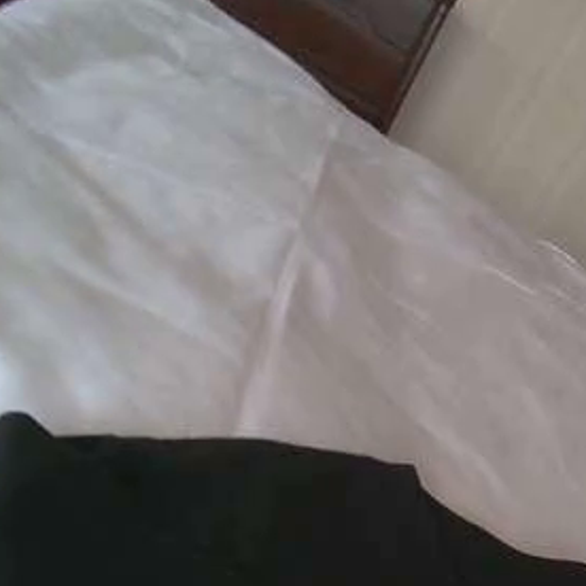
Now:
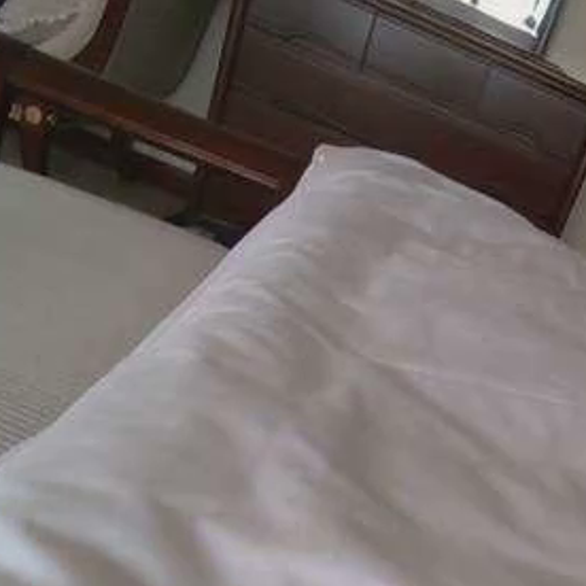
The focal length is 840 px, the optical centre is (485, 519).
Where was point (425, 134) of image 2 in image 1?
out of view
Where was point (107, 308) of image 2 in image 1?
out of view
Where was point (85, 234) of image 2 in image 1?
out of view
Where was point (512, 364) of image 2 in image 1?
[196, 166]
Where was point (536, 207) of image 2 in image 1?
[366, 92]
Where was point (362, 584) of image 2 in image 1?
out of view
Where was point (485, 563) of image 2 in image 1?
[42, 272]
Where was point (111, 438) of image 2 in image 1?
out of view
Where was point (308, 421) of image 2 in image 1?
out of view
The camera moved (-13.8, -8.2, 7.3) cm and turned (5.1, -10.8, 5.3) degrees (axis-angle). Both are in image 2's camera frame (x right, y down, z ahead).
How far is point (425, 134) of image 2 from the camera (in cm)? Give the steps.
Same point in image 1: out of view, so can't triangulate
Estimated depth ≈ 256.3 cm
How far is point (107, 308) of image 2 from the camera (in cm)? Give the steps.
Same point in image 1: out of view, so can't triangulate
Estimated depth ≈ 86.9 cm
